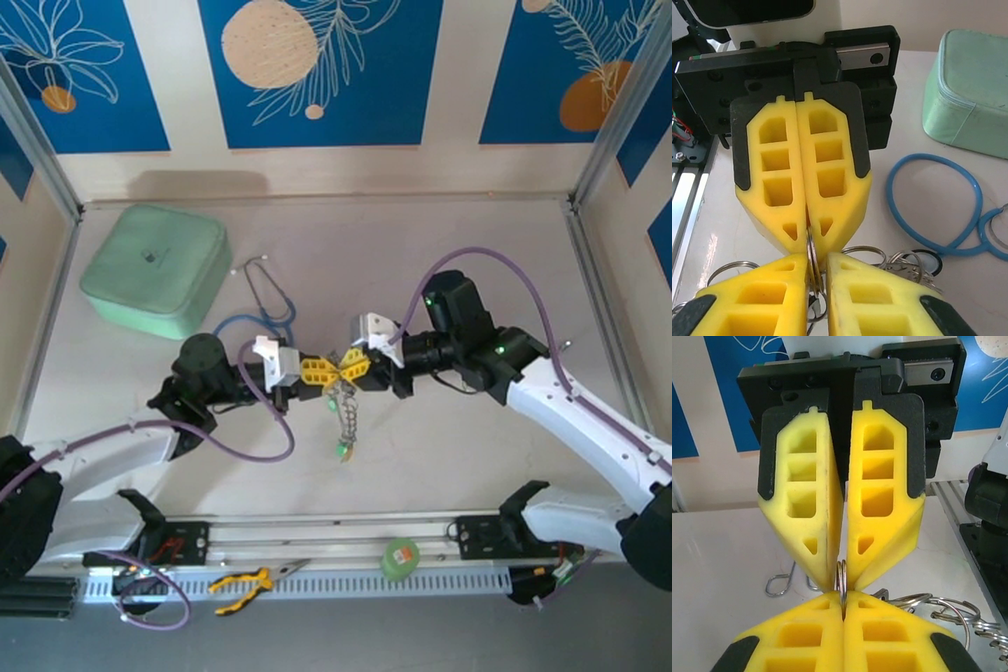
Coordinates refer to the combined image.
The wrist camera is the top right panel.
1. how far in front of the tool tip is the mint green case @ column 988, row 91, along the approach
34.5 cm
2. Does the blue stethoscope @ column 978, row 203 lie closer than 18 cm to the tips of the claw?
No
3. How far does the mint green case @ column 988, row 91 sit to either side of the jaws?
Right: 25.2 cm
